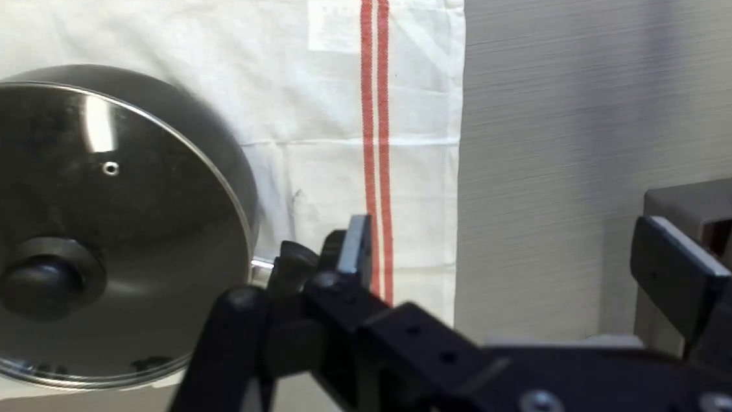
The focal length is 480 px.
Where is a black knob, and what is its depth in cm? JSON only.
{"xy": [42, 283], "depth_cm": 29.5}
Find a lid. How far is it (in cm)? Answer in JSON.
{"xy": [122, 250], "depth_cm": 32.1}
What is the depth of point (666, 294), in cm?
14.1
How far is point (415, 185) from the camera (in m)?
0.469
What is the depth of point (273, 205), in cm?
45.9
